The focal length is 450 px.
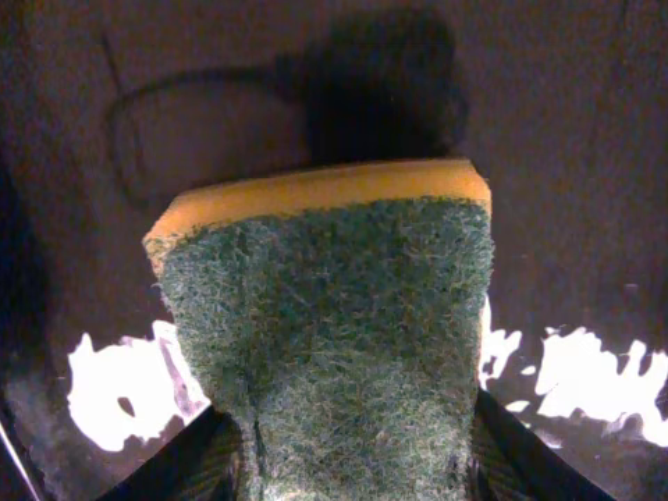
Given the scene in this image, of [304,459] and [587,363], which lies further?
[587,363]

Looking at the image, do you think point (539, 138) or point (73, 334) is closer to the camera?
point (539, 138)

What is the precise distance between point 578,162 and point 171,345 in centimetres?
9.8

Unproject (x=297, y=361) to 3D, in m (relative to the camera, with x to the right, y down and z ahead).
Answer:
(-0.006, 0.018, 0.074)

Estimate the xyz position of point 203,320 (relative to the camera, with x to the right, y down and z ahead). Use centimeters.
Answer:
(-2.0, 1.1, 7.2)

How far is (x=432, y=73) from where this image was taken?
0.08 m

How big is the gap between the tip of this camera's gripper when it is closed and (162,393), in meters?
0.05

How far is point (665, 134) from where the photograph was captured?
0.274 feet

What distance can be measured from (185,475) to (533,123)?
0.279ft

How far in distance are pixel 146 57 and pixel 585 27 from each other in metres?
0.08

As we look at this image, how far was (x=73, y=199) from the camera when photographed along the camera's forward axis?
98 mm

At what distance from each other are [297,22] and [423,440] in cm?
7.9

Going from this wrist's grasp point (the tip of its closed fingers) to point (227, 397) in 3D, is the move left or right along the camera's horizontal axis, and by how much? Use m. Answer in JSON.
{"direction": "left", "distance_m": 0.022}

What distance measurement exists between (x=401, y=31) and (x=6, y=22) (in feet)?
0.24

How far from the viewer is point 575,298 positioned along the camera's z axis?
0.10m

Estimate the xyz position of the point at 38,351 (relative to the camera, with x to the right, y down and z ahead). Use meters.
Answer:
(-0.071, 0.024, 0.112)

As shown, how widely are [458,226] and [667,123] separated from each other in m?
0.06

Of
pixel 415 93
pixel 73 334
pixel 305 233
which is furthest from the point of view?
pixel 73 334

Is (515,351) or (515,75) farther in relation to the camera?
(515,351)

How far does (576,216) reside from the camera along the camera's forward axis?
0.300 feet

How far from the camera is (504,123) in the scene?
0.283ft

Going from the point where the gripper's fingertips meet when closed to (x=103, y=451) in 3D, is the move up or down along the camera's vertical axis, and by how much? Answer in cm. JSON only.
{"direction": "down", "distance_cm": 2.0}

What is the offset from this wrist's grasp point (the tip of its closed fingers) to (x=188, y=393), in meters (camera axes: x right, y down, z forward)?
(-0.040, 0.001, 0.018)

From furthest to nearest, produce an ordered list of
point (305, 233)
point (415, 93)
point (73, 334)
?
1. point (73, 334)
2. point (415, 93)
3. point (305, 233)

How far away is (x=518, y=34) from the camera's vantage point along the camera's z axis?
3.17 inches

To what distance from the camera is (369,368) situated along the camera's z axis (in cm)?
7.4

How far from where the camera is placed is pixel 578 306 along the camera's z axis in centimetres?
9.8
